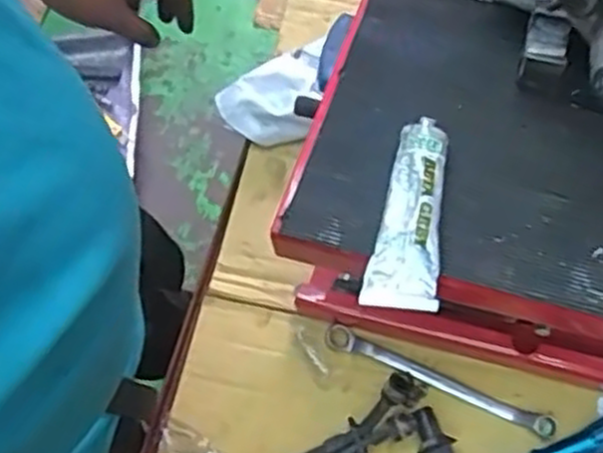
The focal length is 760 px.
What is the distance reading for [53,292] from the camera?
289 mm

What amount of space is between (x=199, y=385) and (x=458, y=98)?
11.72 inches

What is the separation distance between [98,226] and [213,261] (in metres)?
0.345

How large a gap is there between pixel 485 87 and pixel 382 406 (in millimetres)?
241

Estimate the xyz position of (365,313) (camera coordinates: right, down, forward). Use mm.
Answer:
(51, 68, 592)

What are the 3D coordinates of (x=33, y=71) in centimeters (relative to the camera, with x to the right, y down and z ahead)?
(-10.1, -6.0, 31.1)

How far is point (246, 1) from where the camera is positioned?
1.667 m

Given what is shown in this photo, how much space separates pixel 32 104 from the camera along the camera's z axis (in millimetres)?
304

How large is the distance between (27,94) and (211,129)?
1.255 meters

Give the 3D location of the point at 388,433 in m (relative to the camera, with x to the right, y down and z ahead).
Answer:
(0.066, 0.155, 0.566)

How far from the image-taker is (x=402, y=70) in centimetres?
53.8

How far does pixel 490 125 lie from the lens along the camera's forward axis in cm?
51.3

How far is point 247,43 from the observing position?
163.9 cm

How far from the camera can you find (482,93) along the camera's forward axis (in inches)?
20.60

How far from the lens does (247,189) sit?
2.270 ft

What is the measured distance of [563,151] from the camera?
493 millimetres

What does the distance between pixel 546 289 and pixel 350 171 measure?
0.487ft
